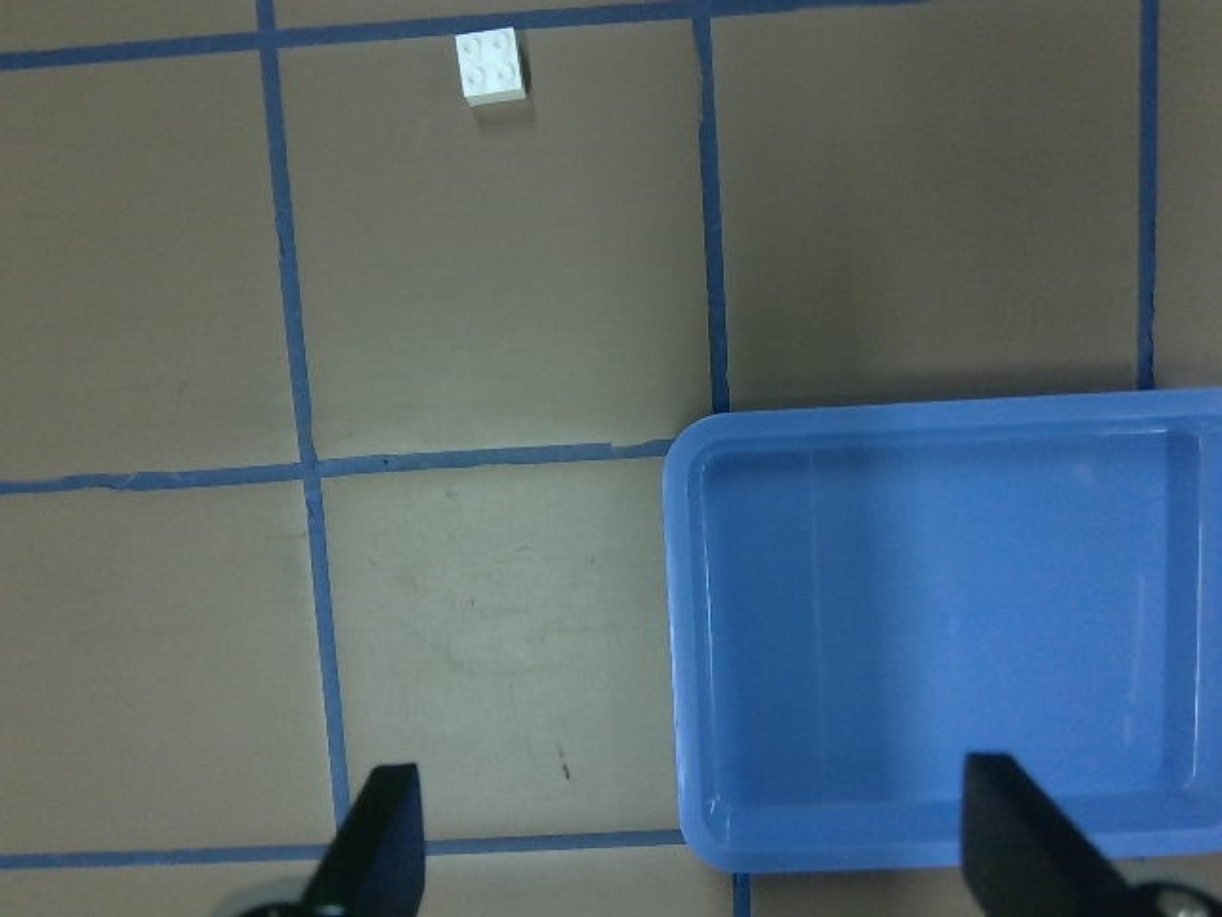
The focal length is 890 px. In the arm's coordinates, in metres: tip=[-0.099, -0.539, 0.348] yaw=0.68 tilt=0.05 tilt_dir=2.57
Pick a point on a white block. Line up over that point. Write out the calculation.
White block: at (489, 65)
Going straight down, the gripper lands at: (651, 518)
Offset right in the image ≈ -0.082 m
Offset up in the image ≈ 0.247 m
Image right, in the arm's axes = (cos(yaw), sin(yaw)) = (cos(0.68), sin(0.68)) = (0.778, 0.629)
Image up, in the arm's axes = (-sin(yaw), cos(yaw)) = (-0.629, 0.778)
Move = offset right × image right + offset up × image up = -0.082 × (0.778, 0.629) + 0.247 × (-0.629, 0.778) = (-0.219, 0.141) m
Target = tip + move = (-0.099, -0.539) + (-0.219, 0.141) = (-0.318, -0.398) m
Length of the move = √((-0.219)² + 0.141²) = 0.260 m
Lined up to begin with (within 0.02 m)? 0.260 ≥ 0.02, so no
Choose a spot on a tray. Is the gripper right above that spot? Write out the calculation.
Tray: at (909, 587)
Going straight down, the gripper lands at: (651, 518)
Offset right in the image ≈ 0.150 m
Offset up in the image ≈ -0.042 m
Image right, in the arm's axes = (cos(yaw), sin(yaw)) = (cos(0.68), sin(0.68)) = (0.778, 0.629)
Image up, in the arm's axes = (-sin(yaw), cos(yaw)) = (-0.629, 0.778)
Move = offset right × image right + offset up × image up = 0.150 × (0.778, 0.629) + (-0.042) × (-0.629, 0.778) = (0.143, 0.062) m
Target = tip + move = (-0.099, -0.539) + (0.143, 0.062) = (0.044, -0.477) m
Length of the move = √(0.143² + 0.062²) = 0.156 m
Lined up (within 0.02 m)? 0.156 ≥ 0.02, so no
